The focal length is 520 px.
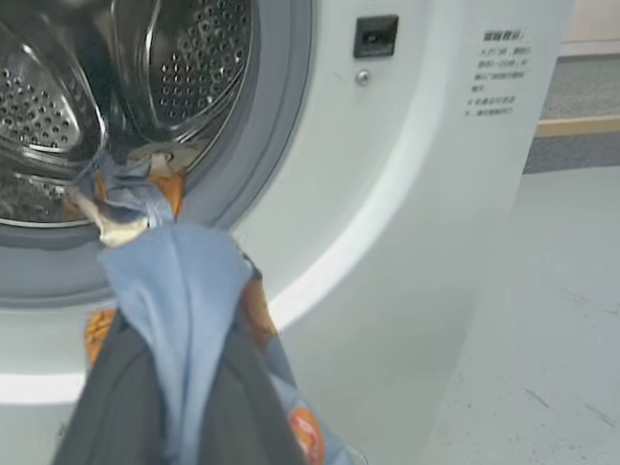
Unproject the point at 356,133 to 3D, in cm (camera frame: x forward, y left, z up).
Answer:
(31.7, -2.7, 5.9)

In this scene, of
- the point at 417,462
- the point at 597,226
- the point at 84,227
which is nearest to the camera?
the point at 84,227

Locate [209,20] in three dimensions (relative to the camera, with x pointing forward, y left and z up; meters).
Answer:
(0.577, 0.113, 0.249)

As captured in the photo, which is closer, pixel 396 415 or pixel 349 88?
pixel 349 88

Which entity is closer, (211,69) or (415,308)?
(415,308)

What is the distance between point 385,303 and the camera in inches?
15.05

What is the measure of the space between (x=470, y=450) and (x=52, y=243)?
1.759 feet

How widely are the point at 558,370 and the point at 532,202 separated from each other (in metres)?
0.43

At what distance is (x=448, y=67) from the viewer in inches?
11.35

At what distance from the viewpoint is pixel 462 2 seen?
0.27 meters

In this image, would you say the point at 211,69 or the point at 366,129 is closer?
the point at 366,129

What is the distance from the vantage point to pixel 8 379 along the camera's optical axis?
36.1 centimetres

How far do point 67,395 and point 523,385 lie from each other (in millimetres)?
593

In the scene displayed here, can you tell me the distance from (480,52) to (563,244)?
81.1 cm

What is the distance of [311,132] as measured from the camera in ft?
1.02

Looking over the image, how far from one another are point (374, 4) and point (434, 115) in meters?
0.07

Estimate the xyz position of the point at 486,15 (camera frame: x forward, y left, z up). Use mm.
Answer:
(275, -88, 110)

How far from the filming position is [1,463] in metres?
0.40

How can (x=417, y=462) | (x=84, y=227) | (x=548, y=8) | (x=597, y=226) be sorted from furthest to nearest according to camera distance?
(x=597, y=226) > (x=417, y=462) > (x=84, y=227) > (x=548, y=8)

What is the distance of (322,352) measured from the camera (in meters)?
0.40

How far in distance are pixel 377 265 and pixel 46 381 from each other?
26.1 cm

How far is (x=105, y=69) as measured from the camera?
23.03 inches

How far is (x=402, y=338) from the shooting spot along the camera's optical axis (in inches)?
16.21
